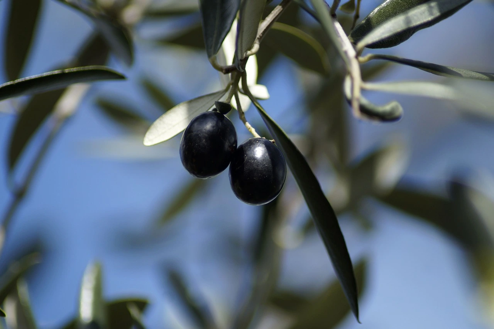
### width of the ripe olive fruit at (257, 171), in centimeters?
1.5 centimetres

### Looking at this photo, what's the depth of the thin twig at (244, 118), in centimeters?
18.7 centimetres

### how long is the olive leaf at (318, 209) actually, not in the image
Report lengths in centimeters.
5.9 centimetres

### From the camera, how far is the olive leaf at (318, 209), in centimeters?
16.3 centimetres

### Work out how far the silvery green leaf at (179, 118) is from the camera's viewpoint. Report lengths in centimeters.
19.0 centimetres

